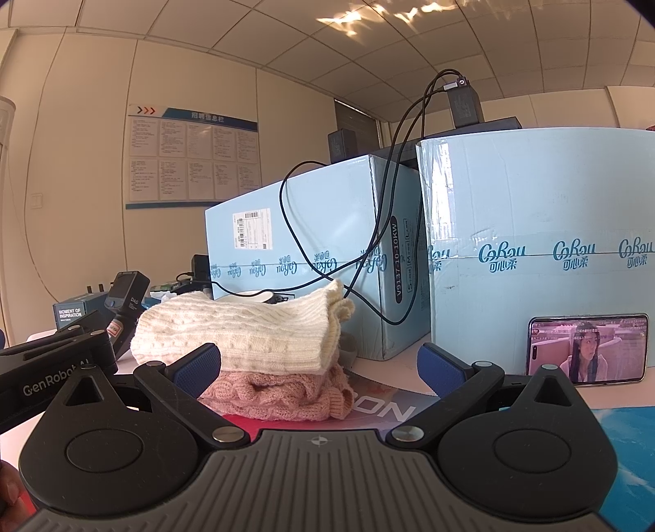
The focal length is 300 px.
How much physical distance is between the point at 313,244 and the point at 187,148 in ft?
6.782

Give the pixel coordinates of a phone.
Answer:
(588, 348)

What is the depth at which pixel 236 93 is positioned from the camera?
2.331m

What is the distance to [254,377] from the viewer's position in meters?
0.254

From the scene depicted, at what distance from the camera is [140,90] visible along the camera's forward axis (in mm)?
1698

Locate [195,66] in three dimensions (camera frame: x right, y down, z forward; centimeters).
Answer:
(-102.5, -174.4, 201.0)

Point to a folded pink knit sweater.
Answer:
(287, 393)

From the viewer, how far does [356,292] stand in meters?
0.390

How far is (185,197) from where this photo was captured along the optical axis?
2.061 m

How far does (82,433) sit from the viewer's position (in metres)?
0.044

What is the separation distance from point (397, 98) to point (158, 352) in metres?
4.046

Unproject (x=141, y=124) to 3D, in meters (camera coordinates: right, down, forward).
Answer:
(-1.261, -1.071, 1.750)

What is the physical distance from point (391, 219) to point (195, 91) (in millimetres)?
2430

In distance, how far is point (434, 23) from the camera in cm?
177.5

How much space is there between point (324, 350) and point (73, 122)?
222.5 centimetres

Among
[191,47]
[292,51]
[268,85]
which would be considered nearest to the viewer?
[191,47]

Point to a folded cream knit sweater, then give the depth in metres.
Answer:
(250, 332), 0.269 metres

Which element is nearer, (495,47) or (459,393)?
(459,393)

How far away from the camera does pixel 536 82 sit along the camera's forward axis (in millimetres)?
2427

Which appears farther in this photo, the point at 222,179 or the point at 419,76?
the point at 419,76
